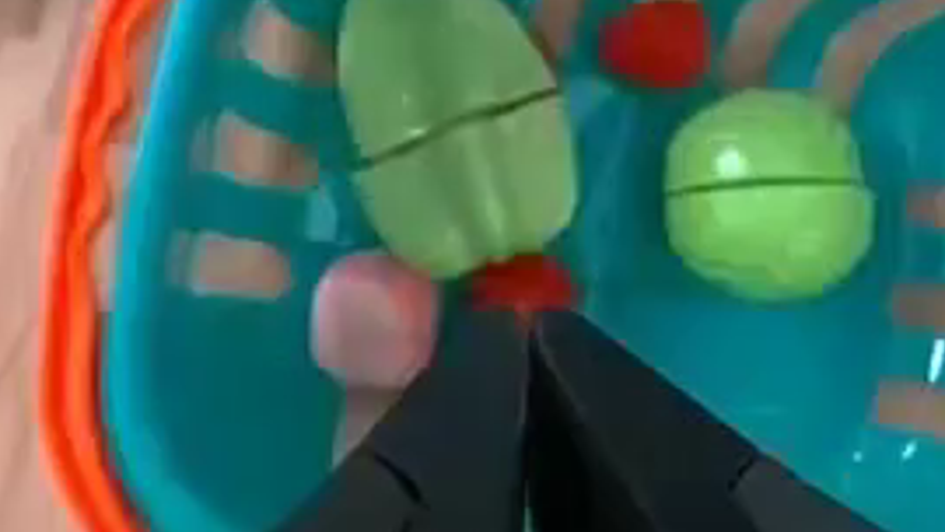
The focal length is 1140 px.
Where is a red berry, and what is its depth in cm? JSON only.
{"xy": [659, 33], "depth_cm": 28.2}
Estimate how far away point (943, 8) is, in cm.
26.5
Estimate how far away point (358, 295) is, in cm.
25.6
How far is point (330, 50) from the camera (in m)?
0.281
